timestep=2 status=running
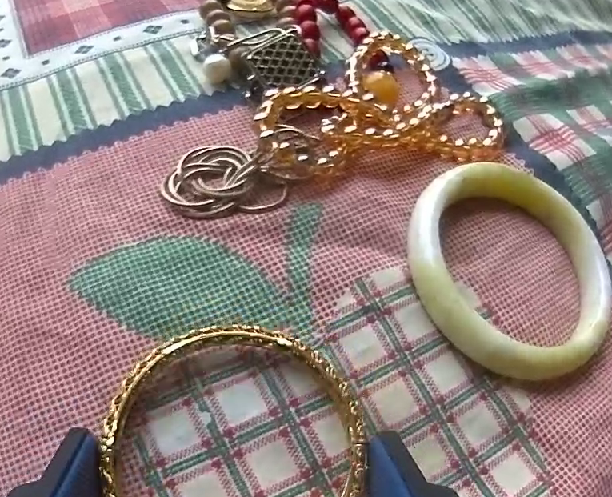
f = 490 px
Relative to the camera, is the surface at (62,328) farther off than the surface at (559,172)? nope
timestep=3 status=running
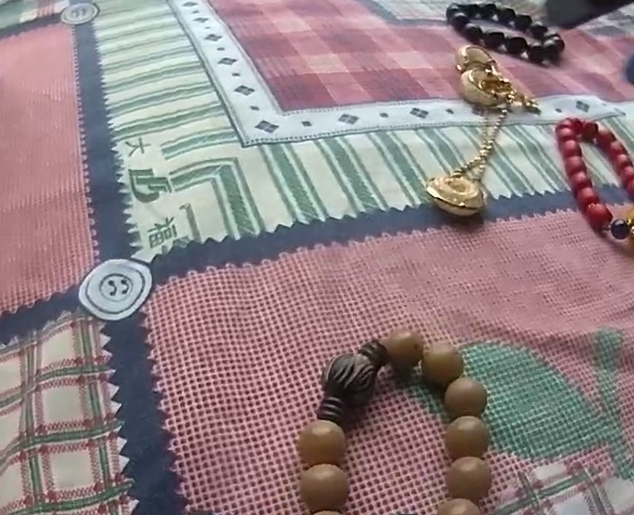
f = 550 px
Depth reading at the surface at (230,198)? 19.1 centimeters
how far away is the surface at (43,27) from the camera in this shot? 30.0 centimeters
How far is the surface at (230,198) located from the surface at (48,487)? 11.3 centimeters
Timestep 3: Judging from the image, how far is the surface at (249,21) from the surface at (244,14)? 1.2 centimeters
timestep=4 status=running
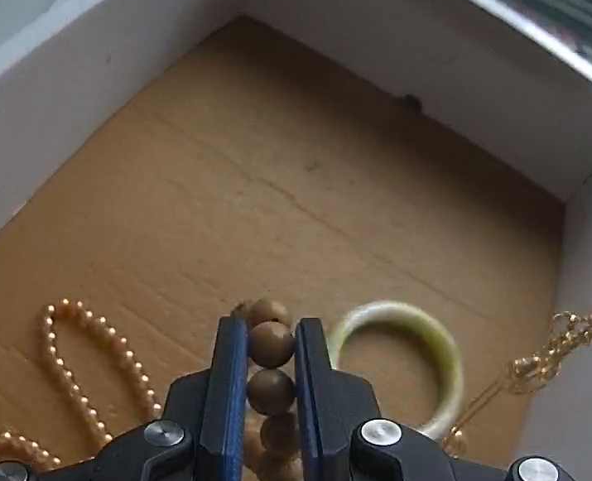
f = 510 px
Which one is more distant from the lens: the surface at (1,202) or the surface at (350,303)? the surface at (350,303)
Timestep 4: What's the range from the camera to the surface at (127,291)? 24.2 centimeters
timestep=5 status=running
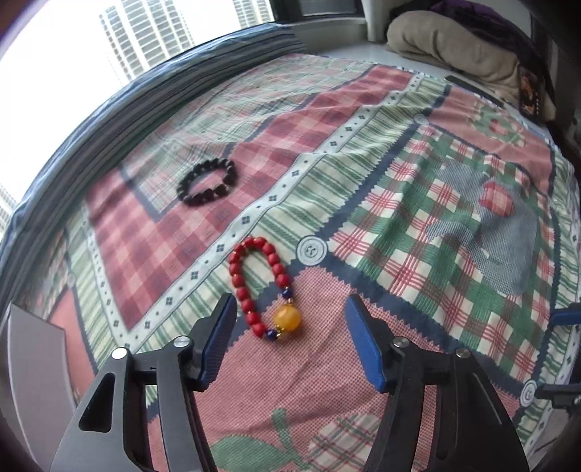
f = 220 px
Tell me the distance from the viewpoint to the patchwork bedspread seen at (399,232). 16.2 centimeters
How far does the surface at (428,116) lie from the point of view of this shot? 23.9 centimeters
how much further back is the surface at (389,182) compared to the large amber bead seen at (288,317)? 5.6 centimeters
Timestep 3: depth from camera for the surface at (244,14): 30.7 centimeters
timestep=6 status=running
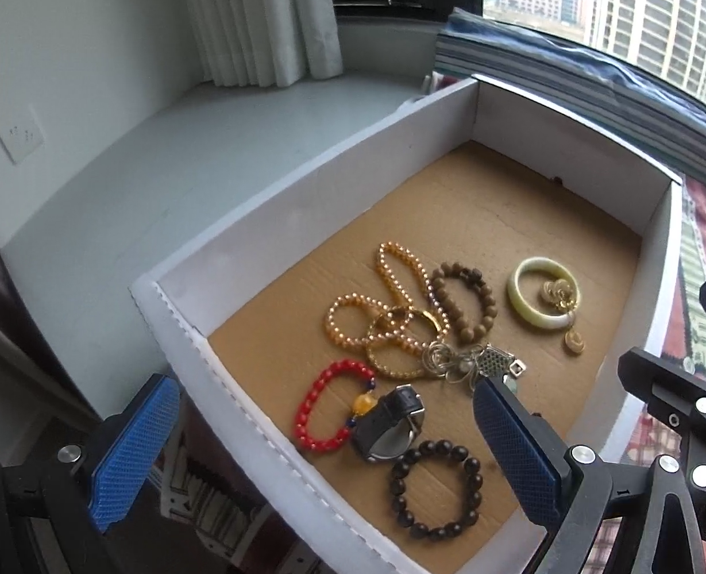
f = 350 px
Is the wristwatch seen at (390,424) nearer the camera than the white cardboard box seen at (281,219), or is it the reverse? the wristwatch
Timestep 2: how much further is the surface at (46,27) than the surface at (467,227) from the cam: 4.2 centimeters
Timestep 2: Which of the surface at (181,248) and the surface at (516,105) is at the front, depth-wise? the surface at (181,248)
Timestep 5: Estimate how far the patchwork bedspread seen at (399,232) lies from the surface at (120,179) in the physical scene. 40.1 centimeters
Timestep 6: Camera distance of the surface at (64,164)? 54.4 centimeters
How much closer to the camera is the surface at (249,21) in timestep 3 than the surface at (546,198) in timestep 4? 5.3 centimeters
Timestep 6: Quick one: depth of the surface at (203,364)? 18.9 centimeters
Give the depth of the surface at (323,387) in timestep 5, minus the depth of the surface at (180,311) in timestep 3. -3.8 centimeters
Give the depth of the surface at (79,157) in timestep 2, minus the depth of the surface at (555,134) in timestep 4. -15.5 centimeters
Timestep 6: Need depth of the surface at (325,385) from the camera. 28.0 centimeters
